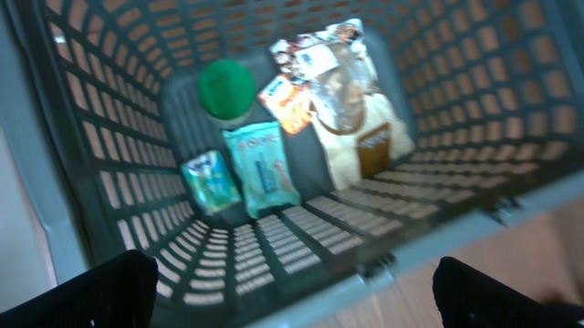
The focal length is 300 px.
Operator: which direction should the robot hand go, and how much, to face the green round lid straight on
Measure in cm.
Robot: Left 7.7 cm and up 0.4 cm
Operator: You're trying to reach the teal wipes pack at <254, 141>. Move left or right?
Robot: Left
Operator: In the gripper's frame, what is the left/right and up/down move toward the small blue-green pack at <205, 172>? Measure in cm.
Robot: Left 11.3 cm and down 10.5 cm
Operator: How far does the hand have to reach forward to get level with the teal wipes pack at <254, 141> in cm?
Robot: 30.6 cm
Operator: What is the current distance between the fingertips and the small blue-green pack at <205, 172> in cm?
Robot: 30.9 cm
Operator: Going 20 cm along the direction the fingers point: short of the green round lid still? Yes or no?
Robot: Yes
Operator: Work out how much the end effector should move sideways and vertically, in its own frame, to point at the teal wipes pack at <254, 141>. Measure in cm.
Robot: Left 5.3 cm and down 7.7 cm
